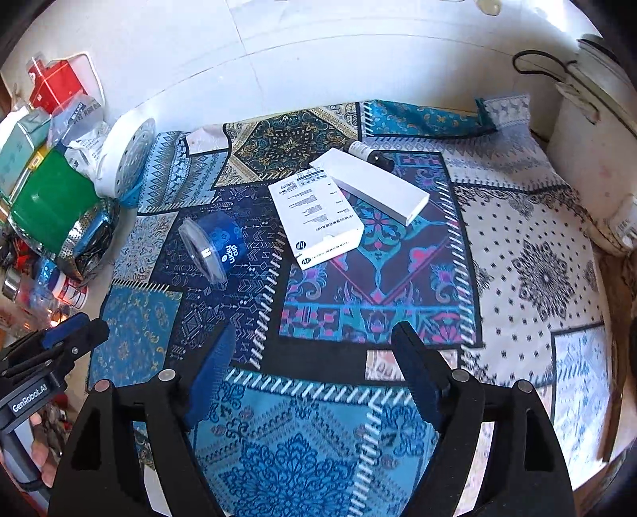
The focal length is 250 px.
**Question:** Is there a white printed box in view?
**Answer:** yep

**Question:** Does the gap between the lens and point column 344, row 228 exceed 350mm?
**Answer:** nope

**Question:** Can the camera see the small bottle right now?
**Answer:** yep

**Question:** What's the distance from my viewpoint to point column 116, row 309? [mm] No need to be exact. Just the number.
**Answer:** 294

**Question:** Where in the image do you see a longer plain white box, and how far from the camera (in mm)?
**Answer:** column 376, row 186, 272mm

**Question:** Guess how far the patchwork cloth at column 518, row 255 is from the lens. [mm] No need to be exact. Just the number.
**Answer:** 208

